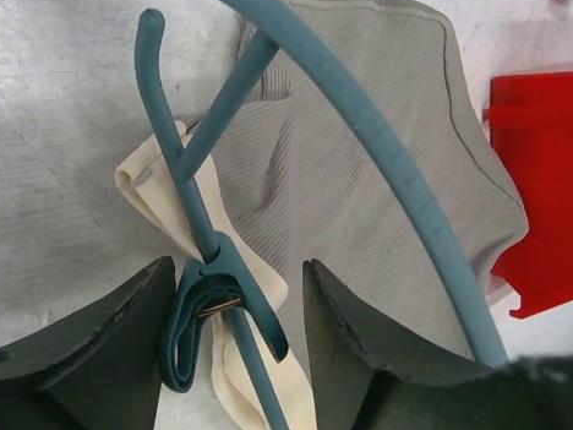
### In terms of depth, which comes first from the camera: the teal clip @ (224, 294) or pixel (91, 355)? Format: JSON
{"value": "pixel (91, 355)"}

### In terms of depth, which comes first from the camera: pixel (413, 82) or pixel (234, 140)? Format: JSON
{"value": "pixel (234, 140)"}

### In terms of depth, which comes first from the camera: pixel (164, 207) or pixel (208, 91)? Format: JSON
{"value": "pixel (164, 207)"}

